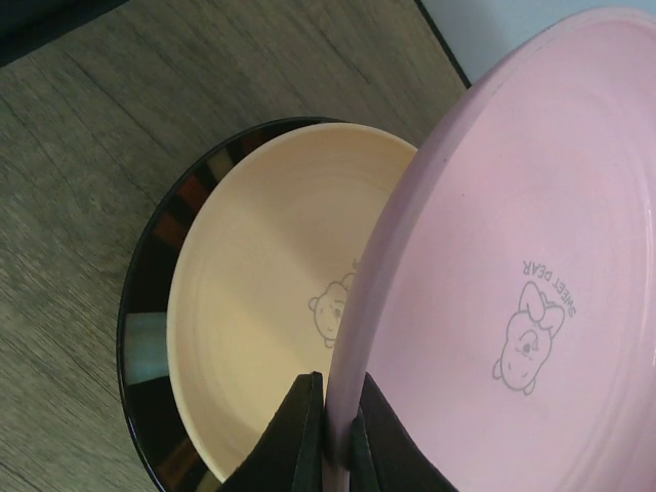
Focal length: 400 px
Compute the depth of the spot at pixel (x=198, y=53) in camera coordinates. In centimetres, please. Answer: Looks like 22.4 centimetres.
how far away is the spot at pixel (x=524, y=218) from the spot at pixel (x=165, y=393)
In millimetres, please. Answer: Around 151 millimetres.
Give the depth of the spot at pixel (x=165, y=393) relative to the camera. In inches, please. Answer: 6.4 inches.
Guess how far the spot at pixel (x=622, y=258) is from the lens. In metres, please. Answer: About 0.168 metres.
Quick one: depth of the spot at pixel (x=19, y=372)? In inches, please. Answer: It's about 6.8 inches away.
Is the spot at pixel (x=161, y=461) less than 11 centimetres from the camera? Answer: no
